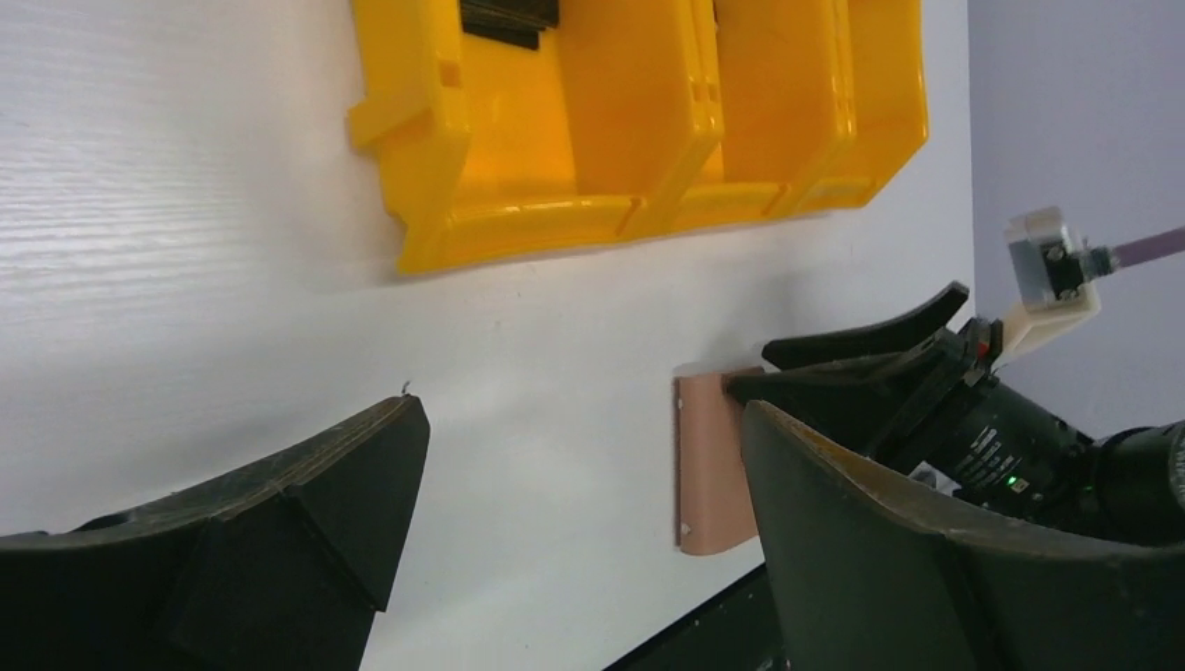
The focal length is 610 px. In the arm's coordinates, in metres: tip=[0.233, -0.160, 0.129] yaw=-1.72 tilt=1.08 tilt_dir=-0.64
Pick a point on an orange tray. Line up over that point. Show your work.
Orange tray: pixel (629, 140)
Spot straight below the gripper: (388, 383)
Offset right in the picture ≈ 0.091 m
Offset up in the picture ≈ 0.107 m
Picture right, in the arm's axes = (cos(yaw), sin(yaw)) = (cos(-1.72), sin(-1.72)) = (-0.149, -0.989)
Picture up, in the arm's axes = (-sin(yaw), cos(yaw)) = (0.989, -0.149)
Move = offset right × picture right + offset up × picture up = 0.091 × (-0.149, -0.989) + 0.107 × (0.989, -0.149) = (0.092, -0.106) m
Target = tip + move = (0.233, -0.160) + (0.092, -0.106) = (0.325, -0.266) m
Distance to move = √(0.092² + (-0.106)²) = 0.140 m
Lined up before the move (within 0.02 m)? 0.140 ≥ 0.02, so no
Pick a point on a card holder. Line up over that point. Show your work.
Card holder: pixel (710, 463)
Spot straight below the gripper: (388, 383)
Offset right in the picture ≈ 0.188 m
Offset up in the picture ≈ -0.055 m
Picture right, in the arm's axes = (cos(yaw), sin(yaw)) = (cos(-1.72), sin(-1.72)) = (-0.149, -0.989)
Picture up, in the arm's axes = (-sin(yaw), cos(yaw)) = (0.989, -0.149)
Move = offset right × picture right + offset up × picture up = 0.188 × (-0.149, -0.989) + (-0.055) × (0.989, -0.149) = (-0.082, -0.178) m
Target = tip + move = (0.233, -0.160) + (-0.082, -0.178) = (0.151, -0.338) m
Distance to move = √((-0.082)² + (-0.178)²) = 0.196 m
Lined up before the move (within 0.02 m)? 0.196 ≥ 0.02, so no
